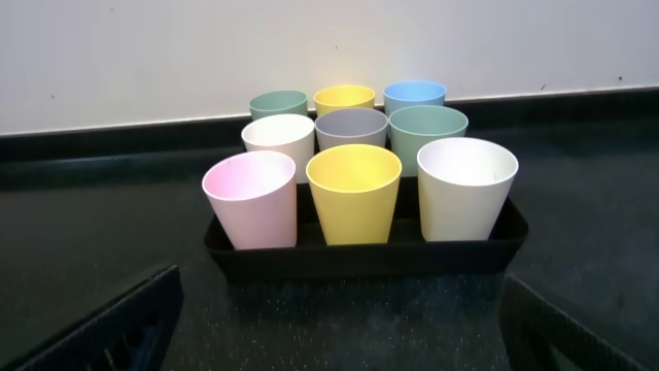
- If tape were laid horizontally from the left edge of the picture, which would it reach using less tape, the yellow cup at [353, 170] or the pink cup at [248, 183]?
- The pink cup
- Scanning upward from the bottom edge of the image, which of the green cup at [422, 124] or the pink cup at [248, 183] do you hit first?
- The pink cup
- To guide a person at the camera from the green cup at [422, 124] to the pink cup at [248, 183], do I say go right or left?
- Left
